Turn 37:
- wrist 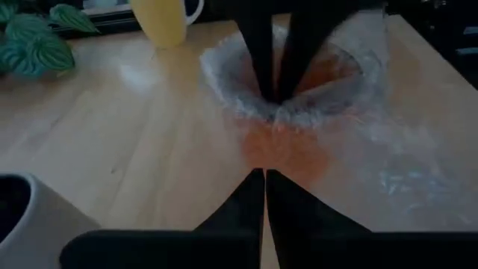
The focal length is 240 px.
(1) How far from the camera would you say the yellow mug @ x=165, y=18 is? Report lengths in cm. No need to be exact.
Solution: 38
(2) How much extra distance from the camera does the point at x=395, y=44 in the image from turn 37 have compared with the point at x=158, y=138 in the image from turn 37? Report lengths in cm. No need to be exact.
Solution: 7
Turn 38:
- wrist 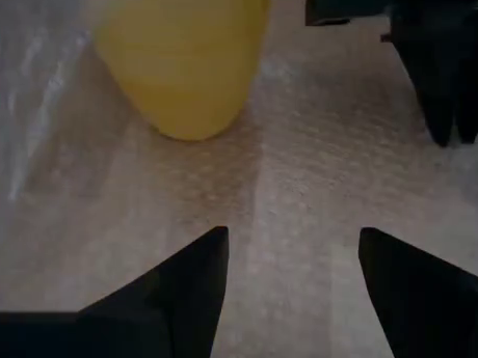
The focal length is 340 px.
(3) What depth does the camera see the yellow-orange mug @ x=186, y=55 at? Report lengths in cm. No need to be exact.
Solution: 15
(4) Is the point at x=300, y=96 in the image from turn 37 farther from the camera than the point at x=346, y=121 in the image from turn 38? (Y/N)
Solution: N
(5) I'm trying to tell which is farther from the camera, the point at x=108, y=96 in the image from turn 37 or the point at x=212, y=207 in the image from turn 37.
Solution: point at x=108, y=96 in the image from turn 37
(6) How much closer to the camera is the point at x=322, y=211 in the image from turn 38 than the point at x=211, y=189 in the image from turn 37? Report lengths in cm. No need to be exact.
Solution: 4
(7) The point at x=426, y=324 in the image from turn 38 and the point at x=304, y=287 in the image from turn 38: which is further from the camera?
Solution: point at x=304, y=287 in the image from turn 38
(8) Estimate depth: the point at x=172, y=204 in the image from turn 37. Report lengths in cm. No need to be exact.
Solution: 22
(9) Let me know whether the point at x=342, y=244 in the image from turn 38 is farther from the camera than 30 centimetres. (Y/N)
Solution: N
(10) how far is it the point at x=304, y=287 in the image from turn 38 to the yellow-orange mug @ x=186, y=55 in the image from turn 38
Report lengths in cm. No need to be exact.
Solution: 12
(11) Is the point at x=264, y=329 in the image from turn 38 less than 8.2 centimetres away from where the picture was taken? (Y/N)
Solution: N
